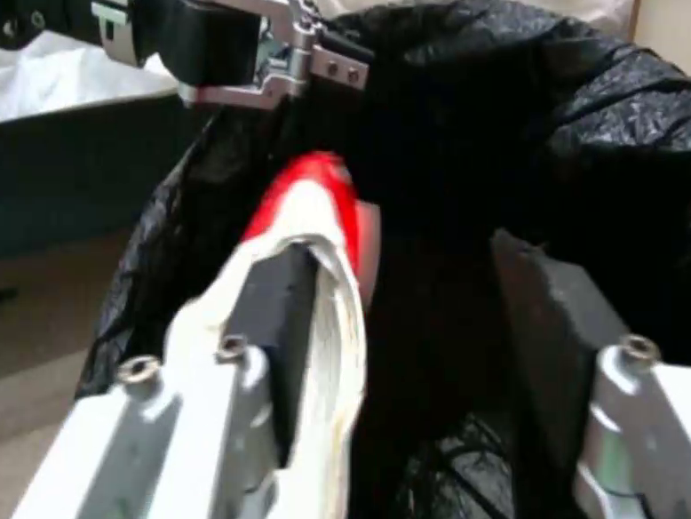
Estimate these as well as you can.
**Question:** Which of the spot at pixel (130, 28) and the spot at pixel (416, 84) is at the greater distance from the camera?
**Answer:** The spot at pixel (416, 84).

**Question:** What depth would a depth sensor at the camera report for the black bag at pixel (569, 101)? In centimetres, please. A rough figure will do.
**Answer:** It's 18 cm away.

**Question:** Where along the depth axis is the spot at pixel (46, 172), counting from the camera? In centimetres, please. A rough figure will do.
**Answer:** It's 54 cm away.

**Question:** Estimate depth: the spot at pixel (191, 41). In centimetres, please. A rough figure will do.
**Answer:** It's 18 cm away.

**Question:** Depth of the spot at pixel (277, 28) from the viewer? In centimetres, please. A rough figure will do.
**Answer:** Approximately 20 cm.

**Question:** How far away from the viewer does the spot at pixel (541, 51) sit? In centimetres, please. A rough figure will do.
**Answer:** Approximately 18 cm.

**Question:** So how far away from us is the spot at pixel (142, 51) in this picture? In centimetres, please. A rough figure will do.
**Answer:** Around 20 cm.

